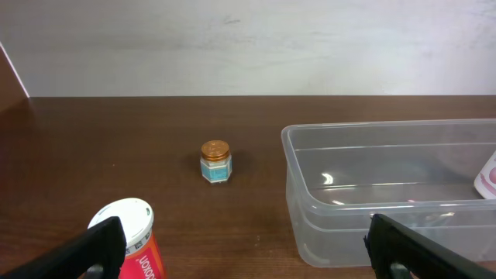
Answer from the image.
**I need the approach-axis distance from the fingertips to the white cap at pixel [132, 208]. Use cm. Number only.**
5.6

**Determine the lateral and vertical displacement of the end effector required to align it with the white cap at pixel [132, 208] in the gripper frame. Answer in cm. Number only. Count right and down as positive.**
-7.5, 4.0

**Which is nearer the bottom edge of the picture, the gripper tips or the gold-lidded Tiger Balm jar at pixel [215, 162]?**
the gripper tips

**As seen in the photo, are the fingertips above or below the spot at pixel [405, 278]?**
above

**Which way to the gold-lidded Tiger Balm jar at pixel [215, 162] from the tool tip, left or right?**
left

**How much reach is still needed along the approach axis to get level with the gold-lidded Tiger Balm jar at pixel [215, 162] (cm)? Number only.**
22.1

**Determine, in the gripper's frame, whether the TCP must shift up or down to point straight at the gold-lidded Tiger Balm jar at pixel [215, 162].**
down

